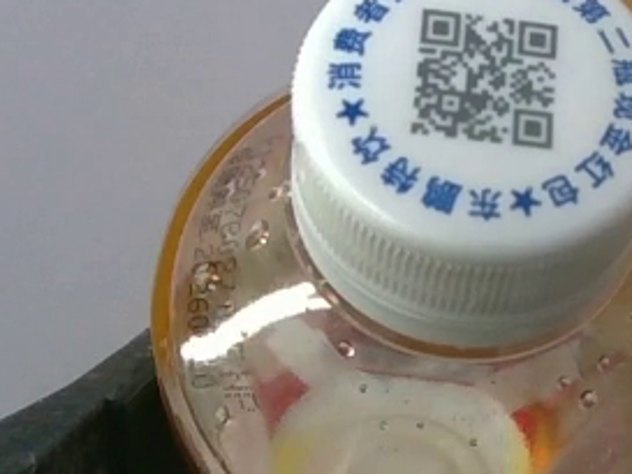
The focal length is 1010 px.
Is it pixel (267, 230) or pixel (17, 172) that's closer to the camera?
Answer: Pixel (267, 230)
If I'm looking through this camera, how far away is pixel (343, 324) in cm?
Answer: Approx. 9.4 centimetres
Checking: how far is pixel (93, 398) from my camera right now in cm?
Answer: Approx. 11.0 centimetres
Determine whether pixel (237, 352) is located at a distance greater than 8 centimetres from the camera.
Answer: Yep
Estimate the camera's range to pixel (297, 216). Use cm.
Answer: Approx. 9.0 centimetres
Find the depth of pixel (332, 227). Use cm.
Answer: Approx. 8.2 centimetres
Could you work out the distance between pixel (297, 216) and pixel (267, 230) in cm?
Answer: Approx. 1.3 centimetres
